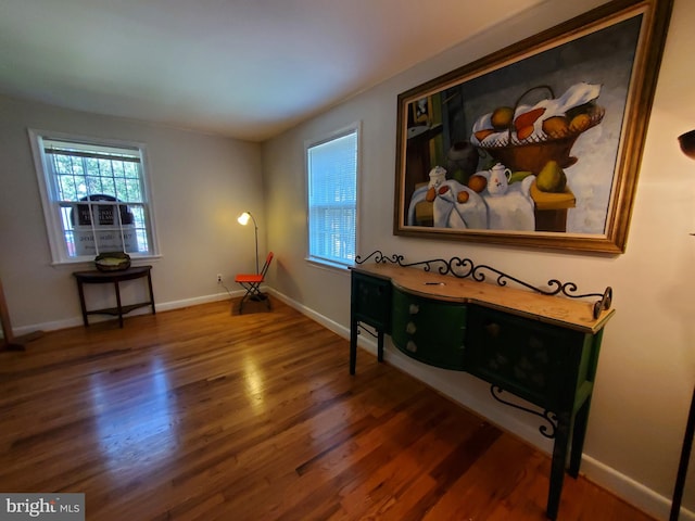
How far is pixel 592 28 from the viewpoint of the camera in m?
1.24

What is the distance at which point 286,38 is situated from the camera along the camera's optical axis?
1.70 m

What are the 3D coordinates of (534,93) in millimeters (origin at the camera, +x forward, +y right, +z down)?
(1434, 994, -885)

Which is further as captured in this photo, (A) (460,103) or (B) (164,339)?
(B) (164,339)

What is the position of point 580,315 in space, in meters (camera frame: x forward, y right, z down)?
(1.15, 1.00, 0.23)

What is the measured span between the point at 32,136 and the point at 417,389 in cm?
447

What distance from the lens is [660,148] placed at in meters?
1.13

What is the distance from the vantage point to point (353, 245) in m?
2.80

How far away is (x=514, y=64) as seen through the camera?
1.50 m

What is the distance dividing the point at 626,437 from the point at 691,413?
1.40 feet

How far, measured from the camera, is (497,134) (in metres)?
1.58

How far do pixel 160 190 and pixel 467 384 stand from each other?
4073 mm

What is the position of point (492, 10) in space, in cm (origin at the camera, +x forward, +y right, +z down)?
(146, 78, -135)

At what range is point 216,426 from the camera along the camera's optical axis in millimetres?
1726

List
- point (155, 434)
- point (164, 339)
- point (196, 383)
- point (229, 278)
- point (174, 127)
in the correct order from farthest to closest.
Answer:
point (229, 278) > point (174, 127) > point (164, 339) > point (196, 383) > point (155, 434)

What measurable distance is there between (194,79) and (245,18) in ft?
3.27

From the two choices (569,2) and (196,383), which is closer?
(569,2)

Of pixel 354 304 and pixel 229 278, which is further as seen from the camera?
pixel 229 278

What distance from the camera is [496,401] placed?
68.8 inches

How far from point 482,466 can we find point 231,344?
236 cm

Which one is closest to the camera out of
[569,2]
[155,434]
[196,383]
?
[569,2]

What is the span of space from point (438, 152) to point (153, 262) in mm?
3733

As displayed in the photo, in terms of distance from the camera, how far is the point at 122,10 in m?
1.46
